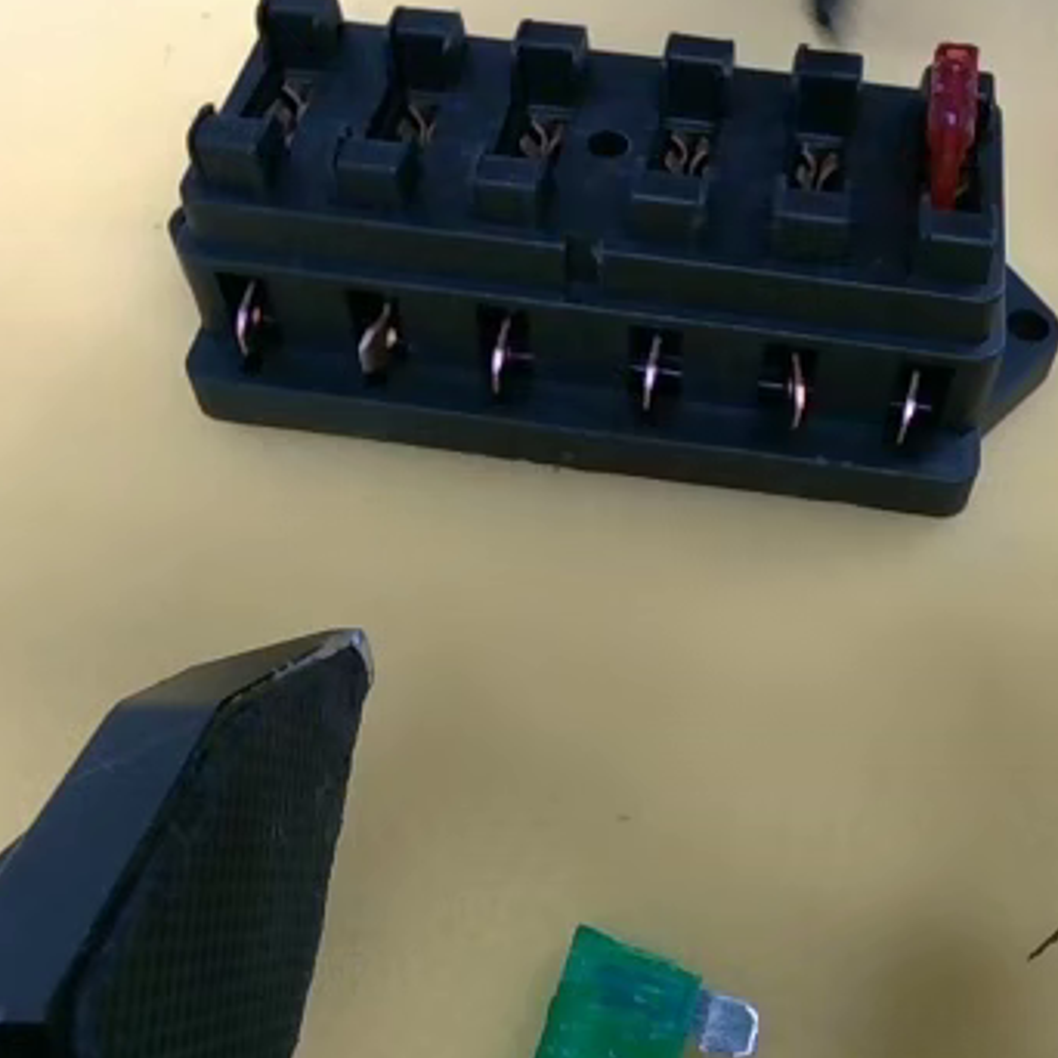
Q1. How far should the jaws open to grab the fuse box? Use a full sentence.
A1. The width across the fuse box works out to 5.0 centimetres.

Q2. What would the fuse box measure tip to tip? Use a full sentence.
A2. The overall length of the fuse box works out to 10.1 centimetres.

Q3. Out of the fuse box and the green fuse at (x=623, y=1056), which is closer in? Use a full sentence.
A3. Comparing the fuse box and the green fuse at (x=623, y=1056), the smaller distance from the camera belongs to the green fuse.

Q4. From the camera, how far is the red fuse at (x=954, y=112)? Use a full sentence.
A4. Along the camera's viewing axis, the red fuse at (x=954, y=112) is 12.6 centimetres out.

